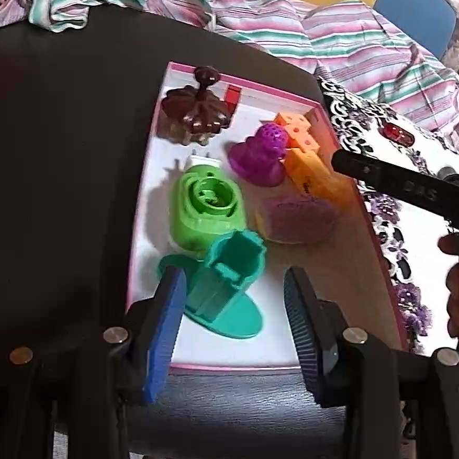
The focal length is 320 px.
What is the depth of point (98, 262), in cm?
19.3
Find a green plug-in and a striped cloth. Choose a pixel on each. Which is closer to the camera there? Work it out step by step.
Green plug-in: at (208, 206), depth ≈ 19.8 cm
Striped cloth: at (344, 41), depth ≈ 75.1 cm
Compare the depths: 19.8 < 75.1
Answer: green plug-in
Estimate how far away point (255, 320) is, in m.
0.195
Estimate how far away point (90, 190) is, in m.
0.226
